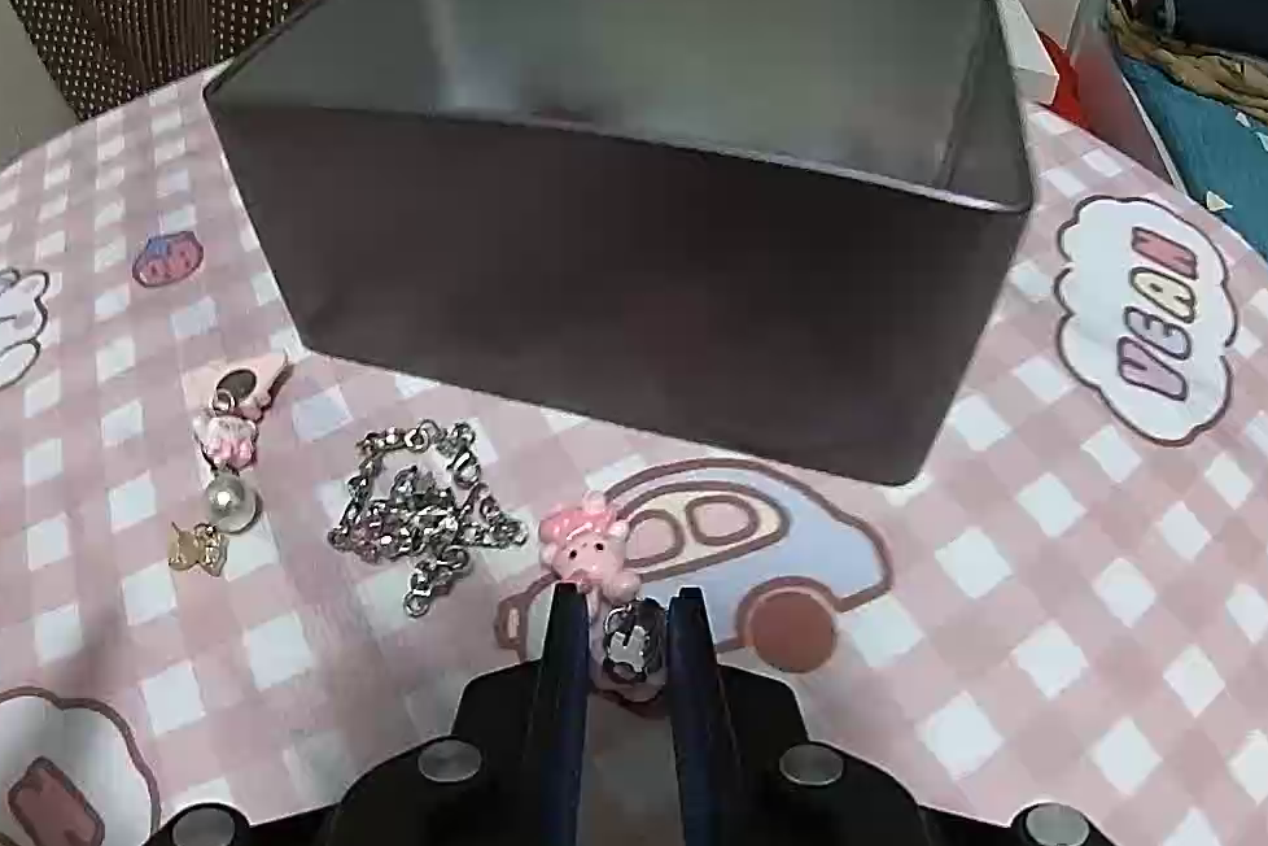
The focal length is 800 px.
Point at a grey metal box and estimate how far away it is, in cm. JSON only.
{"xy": [705, 190], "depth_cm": 11.1}
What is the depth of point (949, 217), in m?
0.10
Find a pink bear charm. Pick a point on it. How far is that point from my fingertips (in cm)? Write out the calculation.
Where the fingertips would meet: at (629, 631), depth ~ 12.9 cm
Pink bear charm: at (584, 536), depth ~ 14.2 cm
Ahead = object depth - fingertip depth = 14.2 - 12.9 = 1.3 cm
Right of the fingertips ~ -0.8 cm
Down from the fingertips ~ -1.4 cm
Total distance = sqrt(ahead**2 + right**2 + down**2) = sqrt(1.3**2 + (-0.8)**2 + (-1.4)**2) = 2.1 cm
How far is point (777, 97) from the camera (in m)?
0.19
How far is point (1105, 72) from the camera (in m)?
0.94
